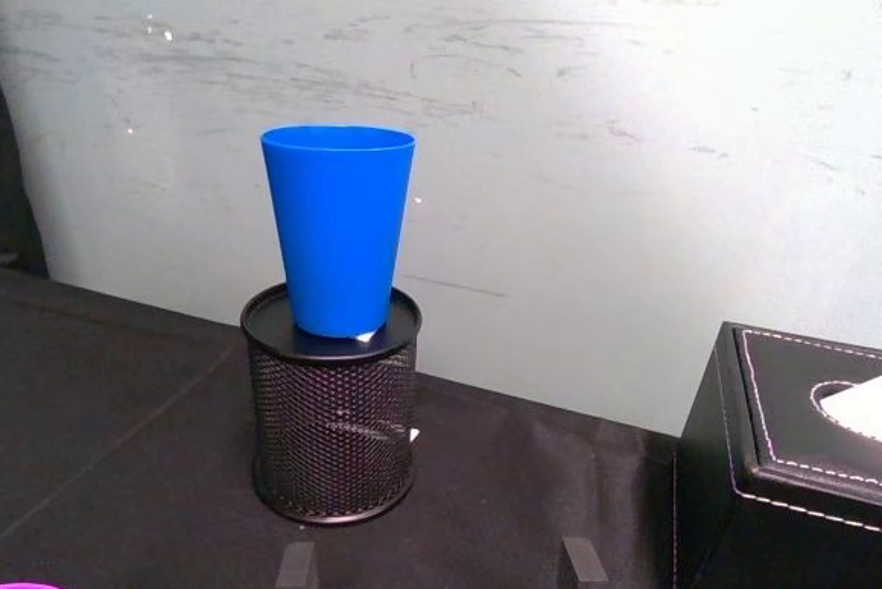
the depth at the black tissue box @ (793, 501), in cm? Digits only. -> 20.0
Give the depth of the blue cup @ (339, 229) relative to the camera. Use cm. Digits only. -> 23.3
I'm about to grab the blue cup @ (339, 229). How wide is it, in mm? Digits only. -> 51
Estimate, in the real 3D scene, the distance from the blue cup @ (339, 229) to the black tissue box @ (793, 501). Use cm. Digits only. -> 18.7
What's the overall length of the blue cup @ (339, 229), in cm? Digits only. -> 9.7
